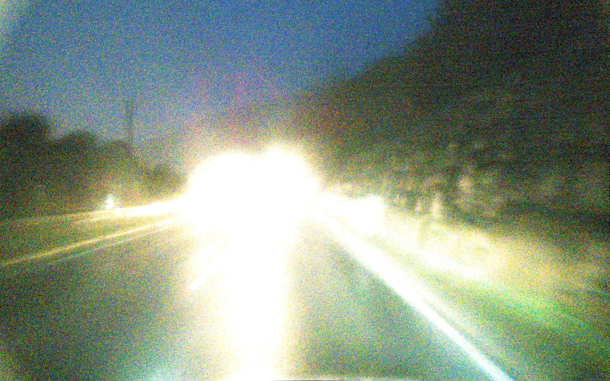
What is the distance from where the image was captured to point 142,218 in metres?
24.2

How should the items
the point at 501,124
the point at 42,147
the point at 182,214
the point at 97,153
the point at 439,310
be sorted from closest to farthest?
1. the point at 439,310
2. the point at 501,124
3. the point at 42,147
4. the point at 97,153
5. the point at 182,214

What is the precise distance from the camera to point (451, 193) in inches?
417

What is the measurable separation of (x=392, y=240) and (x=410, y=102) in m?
16.1

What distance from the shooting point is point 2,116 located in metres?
12.7

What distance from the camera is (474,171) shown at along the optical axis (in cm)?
919

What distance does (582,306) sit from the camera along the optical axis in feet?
17.3

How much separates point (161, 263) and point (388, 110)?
25682mm

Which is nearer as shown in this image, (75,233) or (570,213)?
(570,213)

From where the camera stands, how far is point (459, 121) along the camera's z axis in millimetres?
10674

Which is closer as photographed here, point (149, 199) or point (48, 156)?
point (48, 156)

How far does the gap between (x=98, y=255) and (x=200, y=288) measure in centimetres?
485

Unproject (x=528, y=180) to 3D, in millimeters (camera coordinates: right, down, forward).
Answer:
(2939, -84, 6915)

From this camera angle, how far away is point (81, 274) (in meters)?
9.13

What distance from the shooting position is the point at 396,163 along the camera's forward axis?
1661cm

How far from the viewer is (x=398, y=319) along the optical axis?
6.17 m

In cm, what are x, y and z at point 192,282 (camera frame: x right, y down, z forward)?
(-194, 149, 844)

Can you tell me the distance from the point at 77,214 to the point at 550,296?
1356 cm

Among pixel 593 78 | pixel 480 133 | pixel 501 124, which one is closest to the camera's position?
pixel 593 78

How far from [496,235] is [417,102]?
66.4ft

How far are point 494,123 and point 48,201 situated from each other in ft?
37.1

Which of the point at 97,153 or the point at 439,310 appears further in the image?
the point at 97,153

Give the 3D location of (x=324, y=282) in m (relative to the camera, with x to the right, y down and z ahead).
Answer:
(0.25, 1.52, 8.57)
